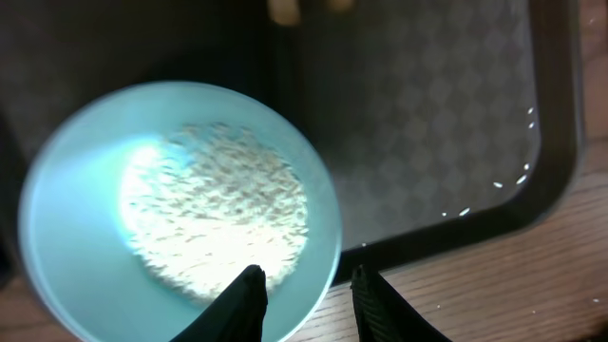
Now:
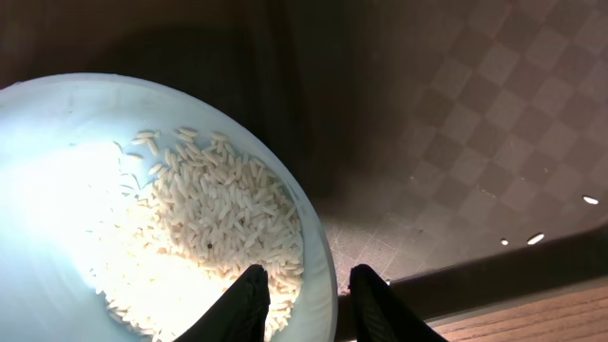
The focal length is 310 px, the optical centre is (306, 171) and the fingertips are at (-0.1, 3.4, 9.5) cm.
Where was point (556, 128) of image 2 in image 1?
[476, 134]
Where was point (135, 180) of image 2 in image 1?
[175, 163]
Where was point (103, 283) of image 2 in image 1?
[143, 247]
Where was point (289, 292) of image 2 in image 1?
[296, 246]
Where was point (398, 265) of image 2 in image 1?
[371, 231]
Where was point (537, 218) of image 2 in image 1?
[465, 197]
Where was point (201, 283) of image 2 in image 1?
[232, 240]
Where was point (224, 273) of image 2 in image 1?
[251, 230]
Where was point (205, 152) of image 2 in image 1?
[235, 142]
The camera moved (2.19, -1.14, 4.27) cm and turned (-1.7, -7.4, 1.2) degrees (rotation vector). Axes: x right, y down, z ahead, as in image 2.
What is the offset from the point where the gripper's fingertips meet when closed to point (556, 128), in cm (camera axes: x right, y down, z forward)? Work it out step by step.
Match in image 1: (476, 134)
Lens distortion: small
Corrected for the turn = (476, 134) rotated by (1.7, 7.4, -1.2) degrees = (532, 117)
Disparity in x = 532 - 556 = -24 px
Pixels from centre = 532 - 306 = 226 px
Depth = (focal length * move right - pixels from centre * move ahead) / disparity = (310 * 2.19 - 226 * 4.27) / (-24) = (678.9 - 965.02) / (-24) = -286.12 / (-24) = 11.9 cm
Right of the camera = (x - centre x) * depth / focal length = (556 - 306) * 11.9 / 310 = 9.6 cm
Down from the camera = (y - centre y) * depth / focal length = (128 - 171) * 11.9 / 310 = -1.7 cm
From the fingertips = (right, down, depth) - fingertips = (9.6, -1.7, 11.9) - (-0.1, 3.4, 9.5) = (9.7, -5.1, 2.4) cm
Would the fingertips close on that exact spot? no
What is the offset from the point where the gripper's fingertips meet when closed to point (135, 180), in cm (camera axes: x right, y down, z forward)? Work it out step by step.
Match in image 1: (175, 163)
Lens distortion: small
Corrected for the turn = (175, 163) rotated by (1.7, 7.4, -1.2) degrees = (220, 157)
Disparity in x = 220 - 135 = 85 px
Pixels from centre = 220 - 306 = -86 px
Depth = (focal length * move right - pixels from centre * move ahead) / disparity = (310 * 2.19 - (-86) * 4.27) / 85 = (678.9 - (-367.22)) / 85 = 1046.12 / 85 = 12.3 cm
Right of the camera = (x - centre x) * depth / focal length = (135 - 306) * 12.3 / 310 = -6.8 cm
Down from the camera = (y - centre y) * depth / focal length = (180 - 171) * 12.3 / 310 = 0.4 cm
From the fingertips = (right, down, depth) - fingertips = (-6.8, 0.4, 12.3) - (-0.1, 3.4, 9.5) = (-6.7, -3.0, 2.8) cm
Would the fingertips close on that exact spot? no
